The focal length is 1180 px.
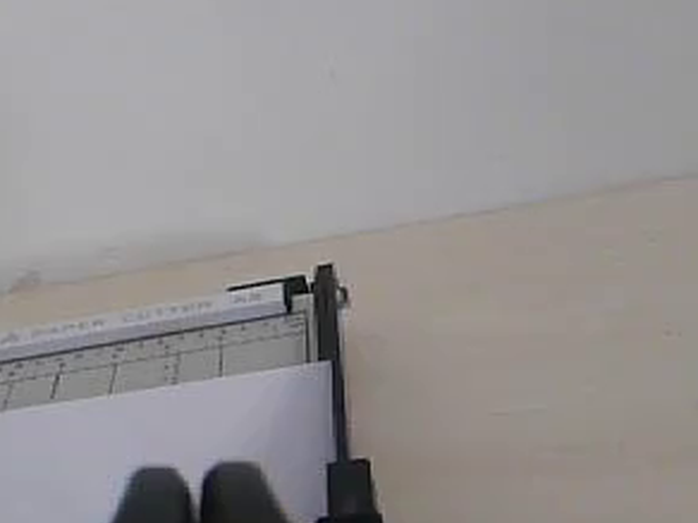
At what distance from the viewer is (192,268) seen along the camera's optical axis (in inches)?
28.14

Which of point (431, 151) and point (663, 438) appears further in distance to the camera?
point (431, 151)

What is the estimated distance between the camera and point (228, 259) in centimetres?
71.9

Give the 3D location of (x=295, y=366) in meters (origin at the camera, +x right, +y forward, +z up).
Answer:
(-0.023, 0.514, -0.046)

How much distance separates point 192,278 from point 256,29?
6.12 inches

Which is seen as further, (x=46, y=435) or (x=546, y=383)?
(x=546, y=383)

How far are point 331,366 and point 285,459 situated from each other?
62 millimetres

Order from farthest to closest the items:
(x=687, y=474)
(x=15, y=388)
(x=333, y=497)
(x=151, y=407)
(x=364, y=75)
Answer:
1. (x=364, y=75)
2. (x=15, y=388)
3. (x=151, y=407)
4. (x=687, y=474)
5. (x=333, y=497)

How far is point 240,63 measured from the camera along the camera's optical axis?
0.660m

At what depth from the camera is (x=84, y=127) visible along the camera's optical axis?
0.675m

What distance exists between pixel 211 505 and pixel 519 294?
52.3cm

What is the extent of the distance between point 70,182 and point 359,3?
202mm

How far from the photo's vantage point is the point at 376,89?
2.202 feet

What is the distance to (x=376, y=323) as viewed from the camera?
2.023 ft

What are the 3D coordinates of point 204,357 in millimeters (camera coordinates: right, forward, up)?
(-67, 541, -44)

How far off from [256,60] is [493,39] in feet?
0.427

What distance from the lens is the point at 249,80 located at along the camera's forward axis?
66.5 cm

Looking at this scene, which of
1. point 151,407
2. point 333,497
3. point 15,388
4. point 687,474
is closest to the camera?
point 333,497

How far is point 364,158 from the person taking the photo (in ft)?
2.273

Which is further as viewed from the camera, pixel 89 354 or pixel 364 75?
pixel 364 75

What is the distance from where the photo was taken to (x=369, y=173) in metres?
0.697

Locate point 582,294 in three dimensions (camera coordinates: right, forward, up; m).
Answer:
(0.114, 0.607, -0.016)

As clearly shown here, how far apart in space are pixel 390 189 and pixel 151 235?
14.7cm
